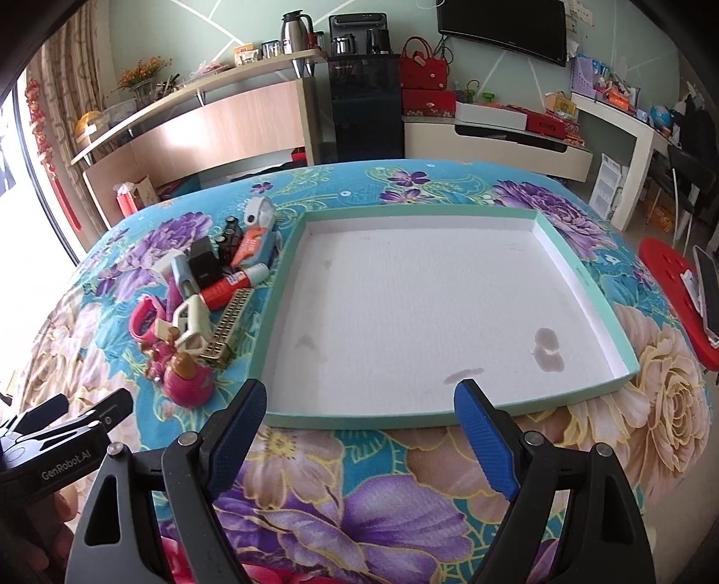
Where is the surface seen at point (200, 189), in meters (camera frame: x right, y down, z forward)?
(-1.098, -0.829, 1.557)

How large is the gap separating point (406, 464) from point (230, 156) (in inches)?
66.09

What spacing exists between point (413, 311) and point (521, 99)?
197.4cm

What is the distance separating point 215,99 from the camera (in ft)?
3.590

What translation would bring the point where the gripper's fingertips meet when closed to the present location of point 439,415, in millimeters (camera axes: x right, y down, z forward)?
(45, 24, 13)

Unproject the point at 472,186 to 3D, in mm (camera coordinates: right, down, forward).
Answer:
(180, -192, 376)

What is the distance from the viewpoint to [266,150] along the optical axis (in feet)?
4.248

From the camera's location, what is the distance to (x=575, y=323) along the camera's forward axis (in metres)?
0.196

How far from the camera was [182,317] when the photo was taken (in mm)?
221

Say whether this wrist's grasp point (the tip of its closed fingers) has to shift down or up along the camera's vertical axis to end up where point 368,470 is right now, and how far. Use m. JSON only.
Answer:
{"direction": "down", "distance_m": 0.062}

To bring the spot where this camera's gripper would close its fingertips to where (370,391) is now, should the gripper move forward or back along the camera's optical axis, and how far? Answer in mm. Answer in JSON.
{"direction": "forward", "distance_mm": 53}

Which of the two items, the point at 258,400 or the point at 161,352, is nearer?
the point at 258,400

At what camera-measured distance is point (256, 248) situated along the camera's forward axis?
0.945ft

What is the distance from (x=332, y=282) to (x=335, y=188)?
208mm

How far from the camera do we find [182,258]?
258 mm

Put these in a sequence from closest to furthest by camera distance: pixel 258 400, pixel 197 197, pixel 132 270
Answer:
pixel 258 400 < pixel 132 270 < pixel 197 197

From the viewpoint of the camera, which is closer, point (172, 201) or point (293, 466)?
point (293, 466)

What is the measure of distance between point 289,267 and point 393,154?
1224 millimetres

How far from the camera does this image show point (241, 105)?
3.484 feet

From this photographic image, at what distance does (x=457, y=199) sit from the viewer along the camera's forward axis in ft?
1.156

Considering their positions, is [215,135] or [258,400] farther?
[215,135]

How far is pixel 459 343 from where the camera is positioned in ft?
0.657

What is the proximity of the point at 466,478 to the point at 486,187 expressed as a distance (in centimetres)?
40.4

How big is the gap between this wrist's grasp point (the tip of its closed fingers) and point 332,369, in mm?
71

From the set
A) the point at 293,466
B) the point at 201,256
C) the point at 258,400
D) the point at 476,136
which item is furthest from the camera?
the point at 476,136

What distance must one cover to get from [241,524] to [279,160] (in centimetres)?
179.1

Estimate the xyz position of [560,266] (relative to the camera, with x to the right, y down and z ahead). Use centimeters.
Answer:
(22.3, -4.7, 24.2)
